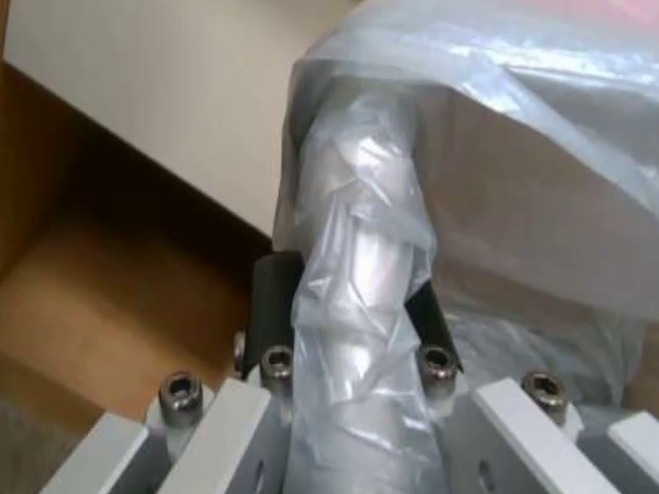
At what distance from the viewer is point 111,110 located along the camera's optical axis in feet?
0.962

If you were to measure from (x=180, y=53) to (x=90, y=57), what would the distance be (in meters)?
0.056

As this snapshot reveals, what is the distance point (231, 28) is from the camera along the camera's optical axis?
267mm

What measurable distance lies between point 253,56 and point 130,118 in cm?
8.6

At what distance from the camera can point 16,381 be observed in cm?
42.5

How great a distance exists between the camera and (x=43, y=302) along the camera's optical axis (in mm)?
448

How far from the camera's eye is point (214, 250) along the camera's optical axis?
616mm

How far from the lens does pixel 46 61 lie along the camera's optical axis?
28.1cm

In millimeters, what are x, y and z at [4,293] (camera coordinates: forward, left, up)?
(431, 302, -33)

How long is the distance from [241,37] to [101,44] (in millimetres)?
84

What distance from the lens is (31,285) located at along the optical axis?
17.75 inches

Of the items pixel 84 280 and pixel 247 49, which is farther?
pixel 84 280

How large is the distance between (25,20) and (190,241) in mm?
344

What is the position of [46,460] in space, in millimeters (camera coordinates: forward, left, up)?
(435, 263, -148)

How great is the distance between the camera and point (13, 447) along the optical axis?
0.425 meters

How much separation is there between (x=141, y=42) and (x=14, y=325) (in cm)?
27.3

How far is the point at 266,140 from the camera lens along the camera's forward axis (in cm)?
29.7

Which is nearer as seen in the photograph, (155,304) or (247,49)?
(247,49)

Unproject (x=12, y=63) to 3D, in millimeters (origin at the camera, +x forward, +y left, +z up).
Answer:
(283, 195, 85)

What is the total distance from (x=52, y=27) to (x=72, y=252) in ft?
0.881

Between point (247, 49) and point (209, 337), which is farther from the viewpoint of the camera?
point (209, 337)
